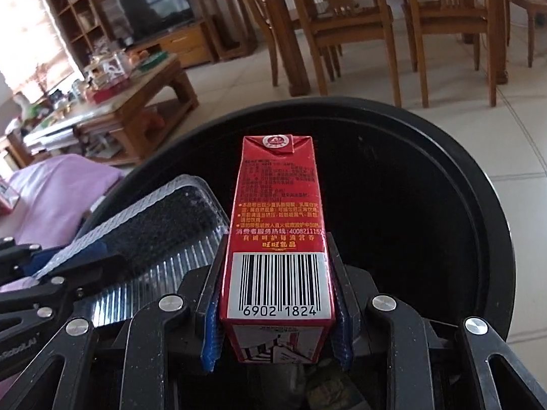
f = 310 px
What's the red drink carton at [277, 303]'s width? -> 3.0cm
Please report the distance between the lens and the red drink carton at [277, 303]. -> 8.1cm
